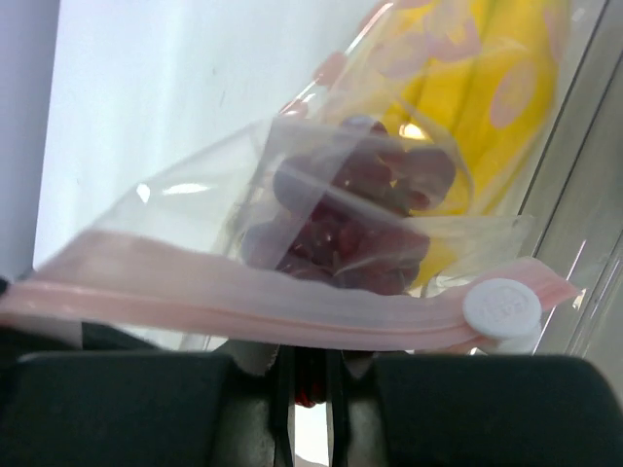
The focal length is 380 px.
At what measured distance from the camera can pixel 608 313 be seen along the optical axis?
0.24 metres

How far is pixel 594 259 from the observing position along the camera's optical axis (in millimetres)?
244

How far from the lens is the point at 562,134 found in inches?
9.76

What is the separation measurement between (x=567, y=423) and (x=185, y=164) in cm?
42.9

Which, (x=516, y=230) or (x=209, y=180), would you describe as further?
(x=209, y=180)

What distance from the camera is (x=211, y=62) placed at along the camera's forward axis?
390 millimetres

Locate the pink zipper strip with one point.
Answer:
[273,313]

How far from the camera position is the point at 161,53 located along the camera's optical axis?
0.43 metres

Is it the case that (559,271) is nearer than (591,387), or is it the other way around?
(591,387)

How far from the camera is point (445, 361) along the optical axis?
35 mm

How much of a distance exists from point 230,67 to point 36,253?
45.6 cm

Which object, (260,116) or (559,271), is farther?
(260,116)

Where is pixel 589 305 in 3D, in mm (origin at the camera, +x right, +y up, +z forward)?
(179, -45, 246)

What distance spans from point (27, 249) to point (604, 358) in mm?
775

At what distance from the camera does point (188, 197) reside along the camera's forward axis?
418 millimetres

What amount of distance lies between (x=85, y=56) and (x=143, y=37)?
0.389 ft

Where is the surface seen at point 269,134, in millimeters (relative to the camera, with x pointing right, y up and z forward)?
(-44, 97, 359)

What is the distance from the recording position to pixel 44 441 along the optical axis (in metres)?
0.03
